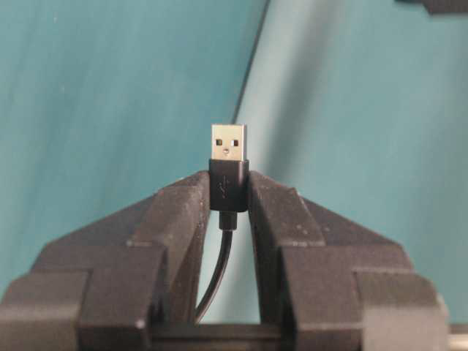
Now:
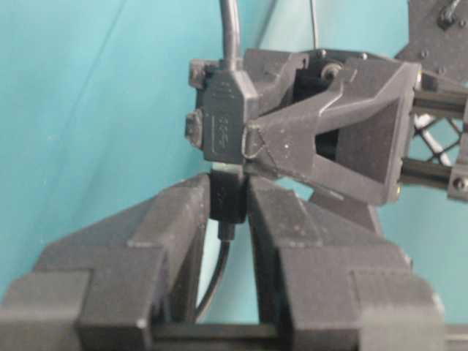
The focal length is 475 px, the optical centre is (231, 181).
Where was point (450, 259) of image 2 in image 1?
out of view
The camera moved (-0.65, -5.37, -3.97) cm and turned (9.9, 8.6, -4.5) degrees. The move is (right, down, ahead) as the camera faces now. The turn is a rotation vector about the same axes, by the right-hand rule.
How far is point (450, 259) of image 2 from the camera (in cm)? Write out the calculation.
In image 1: out of view, so can't triangulate
Estimated depth ≈ 47.0 cm
